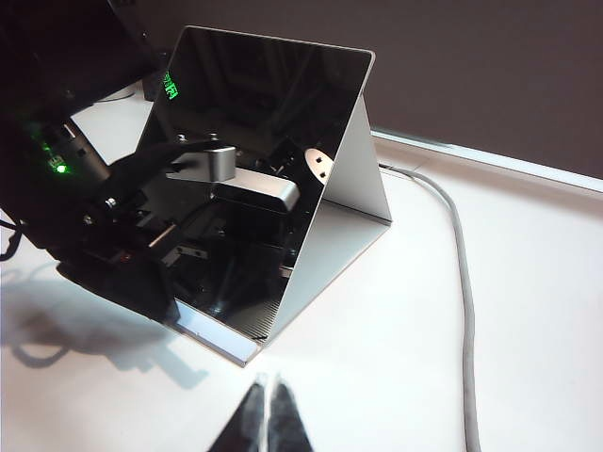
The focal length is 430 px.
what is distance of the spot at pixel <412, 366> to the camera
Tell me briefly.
313 millimeters from the camera.
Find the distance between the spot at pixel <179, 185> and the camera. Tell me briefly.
Estimated at 336 millimeters.
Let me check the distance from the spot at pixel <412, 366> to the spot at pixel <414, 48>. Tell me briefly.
Roughly 548 millimeters.
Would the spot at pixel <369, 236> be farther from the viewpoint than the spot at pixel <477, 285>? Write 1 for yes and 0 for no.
1
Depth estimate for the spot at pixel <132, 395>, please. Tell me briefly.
Roughly 276 millimeters.
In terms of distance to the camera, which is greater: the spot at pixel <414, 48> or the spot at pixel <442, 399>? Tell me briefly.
The spot at pixel <414, 48>, I'd say.
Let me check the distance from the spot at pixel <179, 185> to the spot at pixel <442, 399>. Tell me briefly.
Approximately 246 millimeters.
